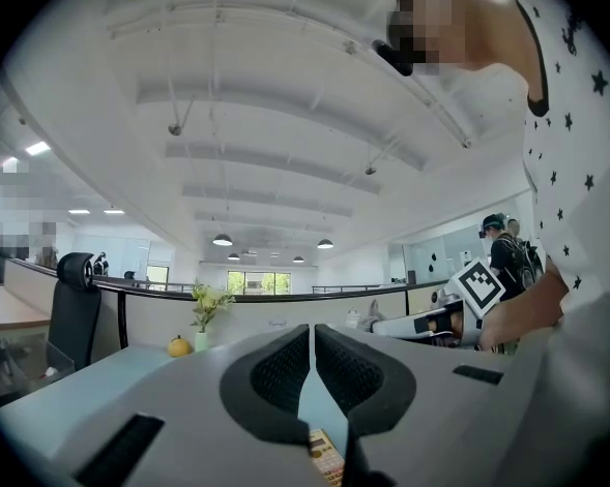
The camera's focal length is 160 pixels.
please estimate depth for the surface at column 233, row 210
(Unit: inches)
193.5 in

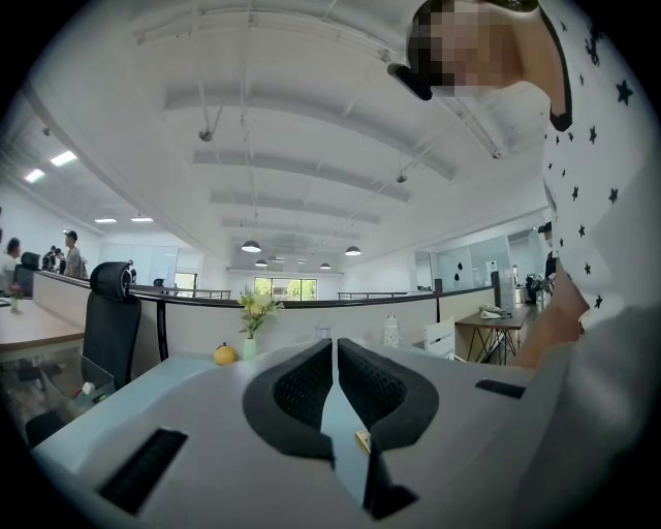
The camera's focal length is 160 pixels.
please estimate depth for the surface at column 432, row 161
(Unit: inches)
101.7 in

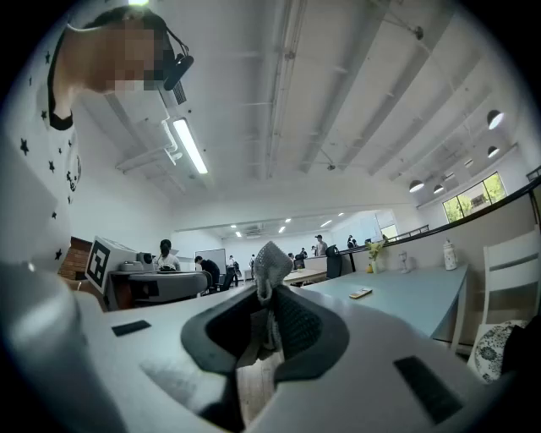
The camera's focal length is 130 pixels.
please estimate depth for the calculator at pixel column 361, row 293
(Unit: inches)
25.1 in

